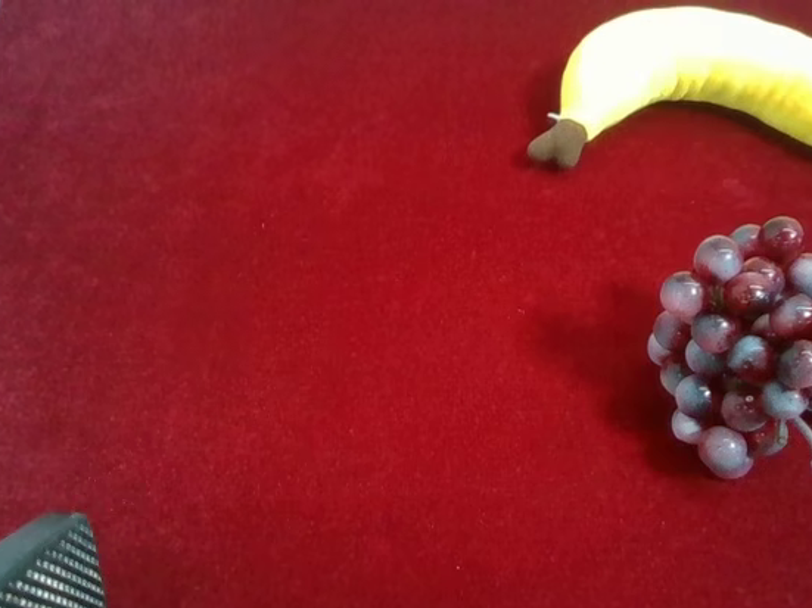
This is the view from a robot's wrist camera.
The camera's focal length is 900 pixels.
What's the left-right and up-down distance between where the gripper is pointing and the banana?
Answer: 15.0 centimetres right / 2.0 centimetres up
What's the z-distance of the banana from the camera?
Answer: 48.6 centimetres
